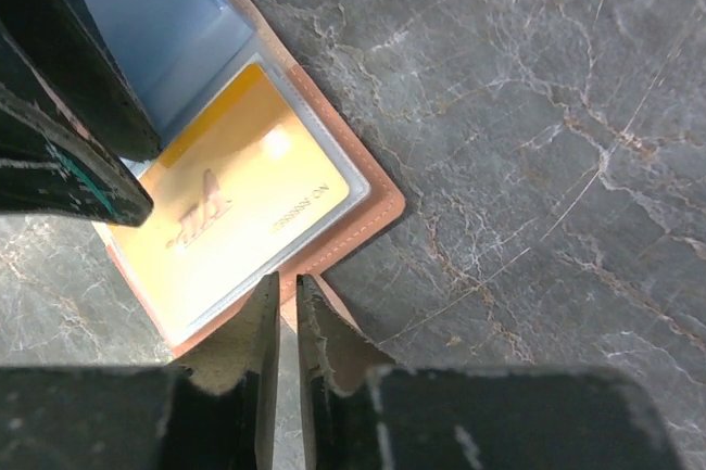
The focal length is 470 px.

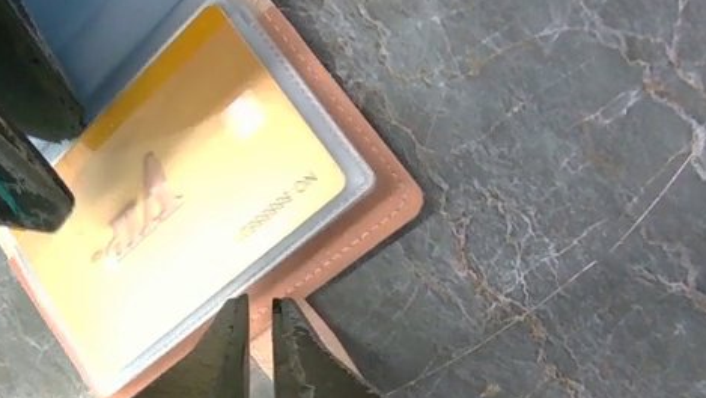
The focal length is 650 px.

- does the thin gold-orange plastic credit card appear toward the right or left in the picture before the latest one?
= left
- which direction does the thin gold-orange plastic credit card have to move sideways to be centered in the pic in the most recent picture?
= right
